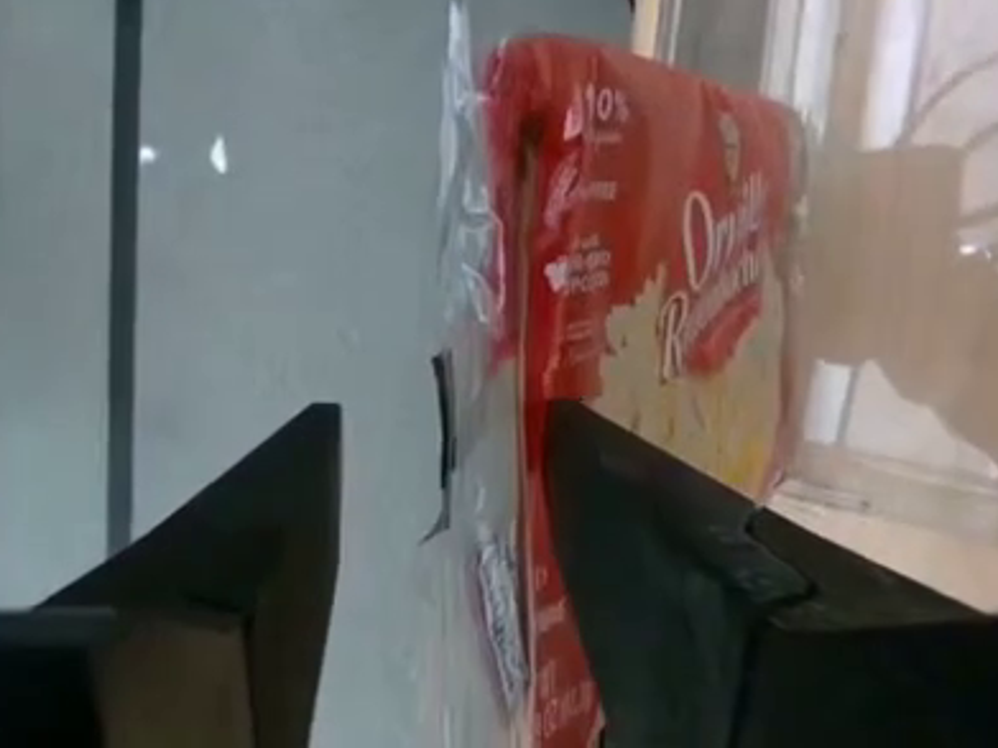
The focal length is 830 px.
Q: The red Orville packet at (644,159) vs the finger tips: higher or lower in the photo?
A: higher
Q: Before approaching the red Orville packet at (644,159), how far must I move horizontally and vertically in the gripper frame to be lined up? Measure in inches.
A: right by 1.1 in, up by 1.3 in
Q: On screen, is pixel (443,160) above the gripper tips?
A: yes
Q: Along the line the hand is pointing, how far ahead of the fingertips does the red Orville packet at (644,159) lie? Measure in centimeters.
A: 2.0 cm
